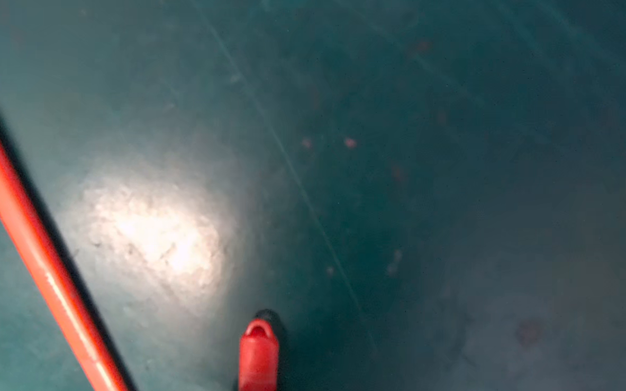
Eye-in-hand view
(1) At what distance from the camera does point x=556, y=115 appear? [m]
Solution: Maybe 0.071 m.
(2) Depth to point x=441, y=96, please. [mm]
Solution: The depth is 70 mm.
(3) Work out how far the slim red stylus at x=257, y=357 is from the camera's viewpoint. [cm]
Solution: 8.1 cm, roughly.
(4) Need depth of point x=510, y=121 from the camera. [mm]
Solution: Around 71 mm.
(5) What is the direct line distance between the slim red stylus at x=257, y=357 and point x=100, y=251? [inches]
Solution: About 1.8 in.
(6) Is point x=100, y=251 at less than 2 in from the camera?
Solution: no
